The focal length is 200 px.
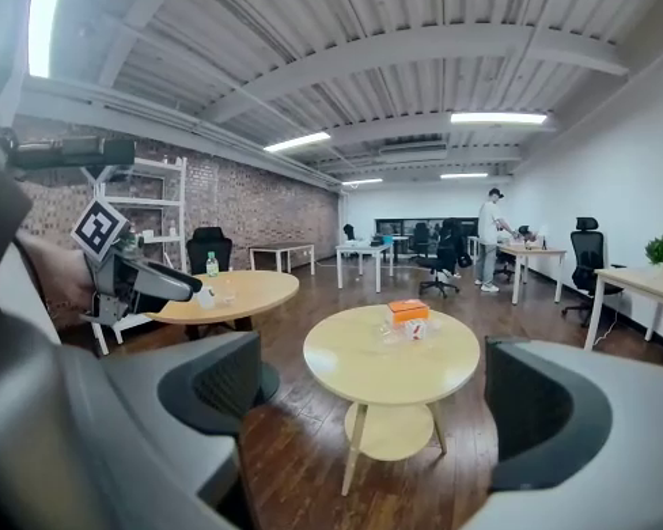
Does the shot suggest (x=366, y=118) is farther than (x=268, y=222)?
No

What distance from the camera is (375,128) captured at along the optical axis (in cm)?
294.3

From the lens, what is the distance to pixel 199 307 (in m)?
0.94

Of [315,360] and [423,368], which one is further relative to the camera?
[315,360]

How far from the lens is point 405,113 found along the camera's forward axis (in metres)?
2.62

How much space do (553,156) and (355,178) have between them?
514.9 centimetres

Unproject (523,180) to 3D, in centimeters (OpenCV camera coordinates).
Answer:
(446.3, -190.5, 322.8)

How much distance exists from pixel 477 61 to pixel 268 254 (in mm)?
4910

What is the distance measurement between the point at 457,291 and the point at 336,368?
10.369 ft

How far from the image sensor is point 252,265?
4.13 meters

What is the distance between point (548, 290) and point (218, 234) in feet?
16.25

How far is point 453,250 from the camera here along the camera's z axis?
9.115 ft

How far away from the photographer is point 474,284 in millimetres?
3172

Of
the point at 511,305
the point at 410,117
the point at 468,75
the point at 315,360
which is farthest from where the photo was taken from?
the point at 410,117

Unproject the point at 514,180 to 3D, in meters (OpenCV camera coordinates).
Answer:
(4.745, -2.143, 3.744)

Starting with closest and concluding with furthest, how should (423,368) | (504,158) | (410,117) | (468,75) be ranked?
1. (423,368)
2. (468,75)
3. (410,117)
4. (504,158)

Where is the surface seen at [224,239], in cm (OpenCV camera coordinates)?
(-126.1, -26.9, 233.3)

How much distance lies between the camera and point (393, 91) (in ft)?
6.91

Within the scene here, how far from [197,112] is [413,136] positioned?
397.6 cm

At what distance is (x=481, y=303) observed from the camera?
236.4cm

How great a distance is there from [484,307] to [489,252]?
110.4 centimetres

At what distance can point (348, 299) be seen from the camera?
122.90 inches
